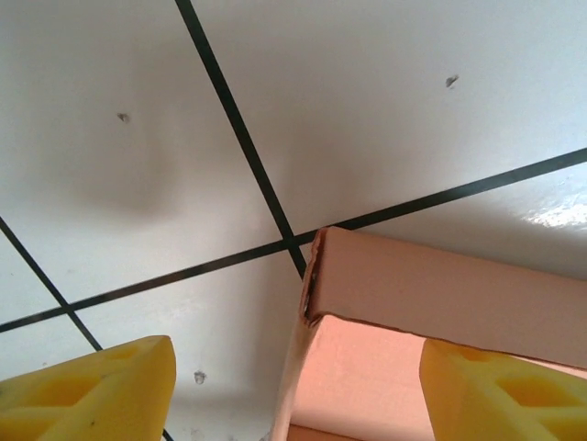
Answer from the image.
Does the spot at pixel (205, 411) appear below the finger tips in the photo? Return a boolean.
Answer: true
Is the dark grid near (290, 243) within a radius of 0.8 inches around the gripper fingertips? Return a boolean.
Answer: false
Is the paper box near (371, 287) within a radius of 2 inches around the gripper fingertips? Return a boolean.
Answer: true
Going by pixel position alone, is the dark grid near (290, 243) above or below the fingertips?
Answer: above
